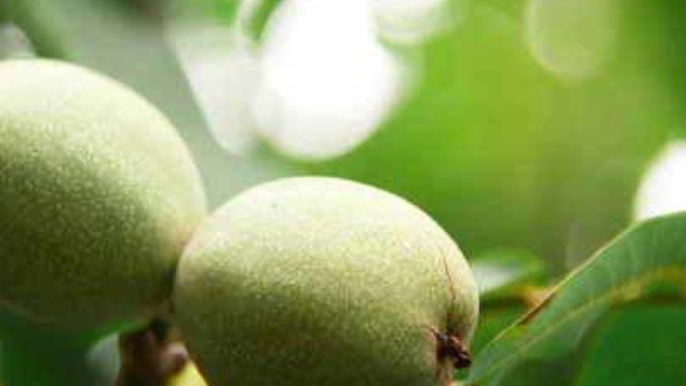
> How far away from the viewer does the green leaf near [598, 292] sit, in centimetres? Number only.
27.0
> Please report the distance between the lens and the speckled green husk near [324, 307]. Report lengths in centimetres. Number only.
25.2
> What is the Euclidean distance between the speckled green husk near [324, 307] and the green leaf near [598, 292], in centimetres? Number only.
4.8
